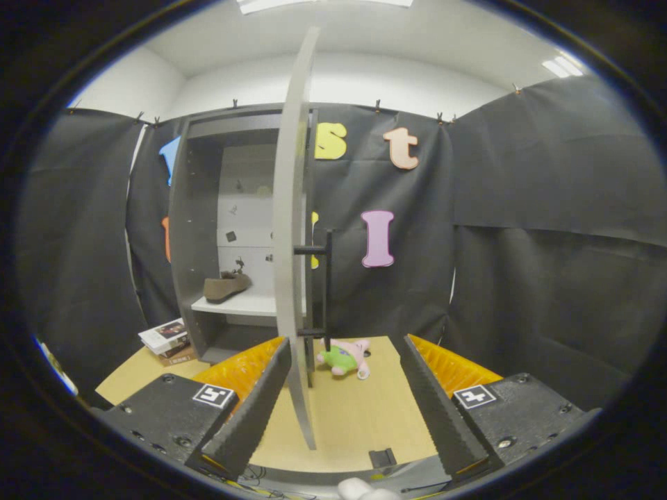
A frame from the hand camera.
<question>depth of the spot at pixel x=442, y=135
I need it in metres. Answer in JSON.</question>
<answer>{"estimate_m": 1.005}</answer>
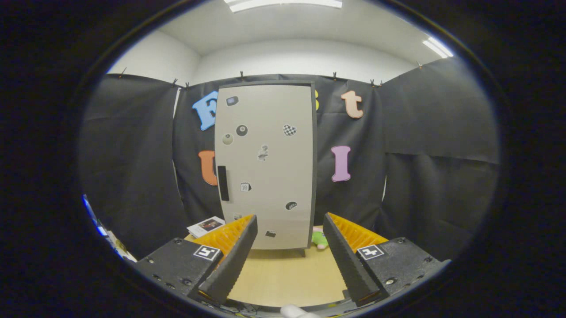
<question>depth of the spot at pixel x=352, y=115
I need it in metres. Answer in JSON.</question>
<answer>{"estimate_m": 1.041}</answer>
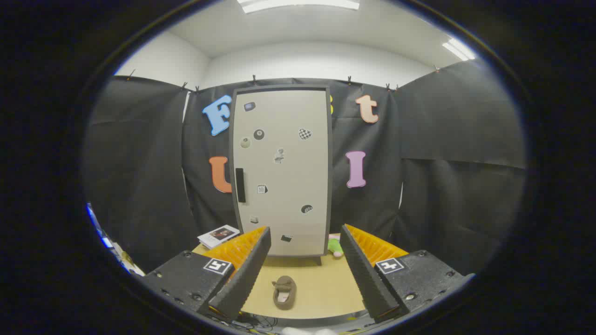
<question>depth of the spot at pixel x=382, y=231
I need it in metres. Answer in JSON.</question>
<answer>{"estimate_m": 1.172}</answer>
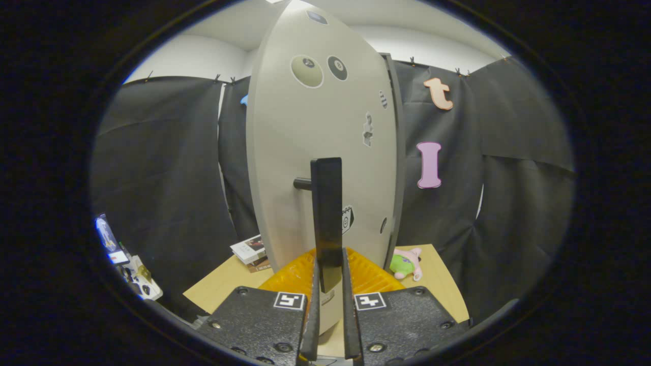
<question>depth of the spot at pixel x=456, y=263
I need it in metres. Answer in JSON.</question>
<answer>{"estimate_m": 0.853}</answer>
